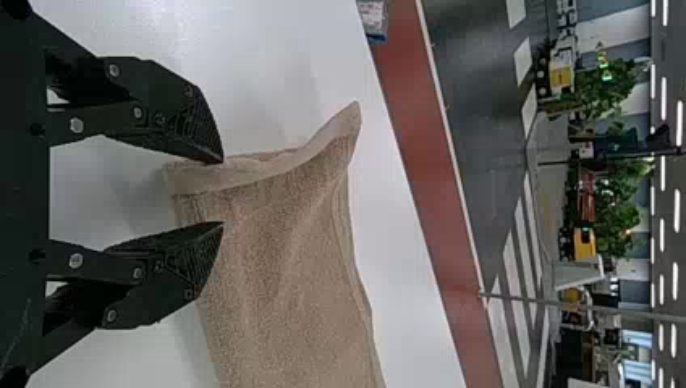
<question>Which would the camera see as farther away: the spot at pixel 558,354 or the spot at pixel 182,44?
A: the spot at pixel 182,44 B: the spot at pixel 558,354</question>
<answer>B: the spot at pixel 558,354</answer>
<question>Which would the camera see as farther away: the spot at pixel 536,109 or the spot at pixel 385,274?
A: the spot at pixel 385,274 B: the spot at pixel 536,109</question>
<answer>B: the spot at pixel 536,109</answer>
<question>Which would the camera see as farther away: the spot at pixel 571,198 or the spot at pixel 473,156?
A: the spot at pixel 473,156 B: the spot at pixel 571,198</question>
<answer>B: the spot at pixel 571,198</answer>
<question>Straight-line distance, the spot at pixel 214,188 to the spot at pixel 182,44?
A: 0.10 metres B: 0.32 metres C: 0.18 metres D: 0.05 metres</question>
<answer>A: 0.10 metres</answer>
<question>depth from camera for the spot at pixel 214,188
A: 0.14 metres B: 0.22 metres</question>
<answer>B: 0.22 metres</answer>
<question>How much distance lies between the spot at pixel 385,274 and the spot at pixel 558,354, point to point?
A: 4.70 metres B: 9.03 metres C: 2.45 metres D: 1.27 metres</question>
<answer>B: 9.03 metres</answer>
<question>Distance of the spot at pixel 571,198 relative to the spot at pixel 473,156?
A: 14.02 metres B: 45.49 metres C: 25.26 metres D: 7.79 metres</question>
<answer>D: 7.79 metres</answer>
